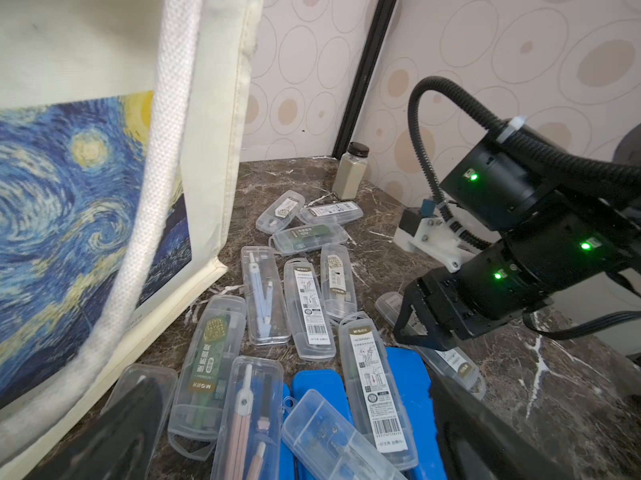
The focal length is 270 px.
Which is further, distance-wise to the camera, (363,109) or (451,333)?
(363,109)

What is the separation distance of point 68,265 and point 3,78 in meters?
0.085

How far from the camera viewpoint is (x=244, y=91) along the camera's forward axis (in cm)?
21.5

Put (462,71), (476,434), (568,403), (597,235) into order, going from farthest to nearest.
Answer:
(462,71) > (568,403) > (597,235) > (476,434)

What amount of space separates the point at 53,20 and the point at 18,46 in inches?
0.63

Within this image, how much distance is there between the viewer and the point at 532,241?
8.27 inches

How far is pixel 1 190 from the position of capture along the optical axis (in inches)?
3.88

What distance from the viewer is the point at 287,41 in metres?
0.559

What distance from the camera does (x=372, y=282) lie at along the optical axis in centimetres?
41.2

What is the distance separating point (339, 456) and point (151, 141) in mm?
232

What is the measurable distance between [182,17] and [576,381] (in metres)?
0.538

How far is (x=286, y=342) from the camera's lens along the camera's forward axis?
0.942ft

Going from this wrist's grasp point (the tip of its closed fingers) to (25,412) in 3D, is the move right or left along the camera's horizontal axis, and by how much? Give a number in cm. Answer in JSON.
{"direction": "left", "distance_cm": 10.9}

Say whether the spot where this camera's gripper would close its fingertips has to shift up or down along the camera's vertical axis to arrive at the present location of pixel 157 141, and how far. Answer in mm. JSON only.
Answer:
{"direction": "up", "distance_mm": 93}

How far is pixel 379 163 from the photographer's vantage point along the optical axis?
77.0cm

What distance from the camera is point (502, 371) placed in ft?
1.167

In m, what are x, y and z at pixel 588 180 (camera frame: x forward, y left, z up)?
(0.163, -0.146, 0.031)

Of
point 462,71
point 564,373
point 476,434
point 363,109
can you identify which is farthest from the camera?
point 363,109

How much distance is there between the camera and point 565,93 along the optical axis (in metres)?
0.491

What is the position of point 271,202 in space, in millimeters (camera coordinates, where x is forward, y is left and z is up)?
(504, 96, 67)

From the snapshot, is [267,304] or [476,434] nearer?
[476,434]

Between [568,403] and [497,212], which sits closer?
[497,212]

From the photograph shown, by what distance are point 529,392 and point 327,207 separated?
1.201 feet

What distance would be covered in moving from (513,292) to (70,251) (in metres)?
0.309

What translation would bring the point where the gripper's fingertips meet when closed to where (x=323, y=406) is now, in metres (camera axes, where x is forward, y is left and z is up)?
(0.131, -0.011, -0.080)

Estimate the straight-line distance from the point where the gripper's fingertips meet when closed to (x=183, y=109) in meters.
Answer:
0.122

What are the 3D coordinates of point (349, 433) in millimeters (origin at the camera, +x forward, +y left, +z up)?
(216, -22, -143)
